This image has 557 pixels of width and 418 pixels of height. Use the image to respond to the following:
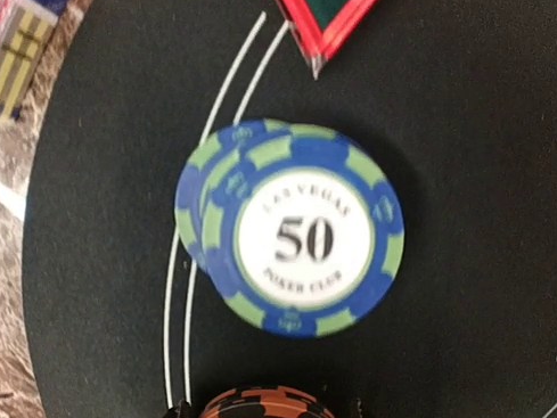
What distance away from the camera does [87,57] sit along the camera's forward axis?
0.088 m

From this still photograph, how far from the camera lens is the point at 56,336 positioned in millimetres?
95

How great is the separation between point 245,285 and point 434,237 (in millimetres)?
49

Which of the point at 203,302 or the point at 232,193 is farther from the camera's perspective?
the point at 203,302

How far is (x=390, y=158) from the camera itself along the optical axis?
0.296 feet

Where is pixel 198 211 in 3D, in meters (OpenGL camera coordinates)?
(-0.018, 0.000, -0.085)

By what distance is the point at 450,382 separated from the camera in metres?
0.096

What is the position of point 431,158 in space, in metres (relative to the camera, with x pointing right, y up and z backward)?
(0.037, 0.012, -0.090)

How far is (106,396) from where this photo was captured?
0.096 metres

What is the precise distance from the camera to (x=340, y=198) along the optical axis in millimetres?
73

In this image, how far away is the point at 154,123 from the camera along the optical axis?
90 mm

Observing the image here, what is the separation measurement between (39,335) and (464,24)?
0.146 meters

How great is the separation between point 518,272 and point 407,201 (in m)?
0.040

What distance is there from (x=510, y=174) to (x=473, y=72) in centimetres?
2.8

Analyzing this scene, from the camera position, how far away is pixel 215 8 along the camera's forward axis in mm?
87

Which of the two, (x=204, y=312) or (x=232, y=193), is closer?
(x=232, y=193)

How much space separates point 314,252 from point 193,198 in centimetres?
3.1

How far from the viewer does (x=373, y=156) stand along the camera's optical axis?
0.090 metres

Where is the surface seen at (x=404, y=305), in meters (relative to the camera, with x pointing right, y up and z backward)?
(0.032, -0.024, -0.094)
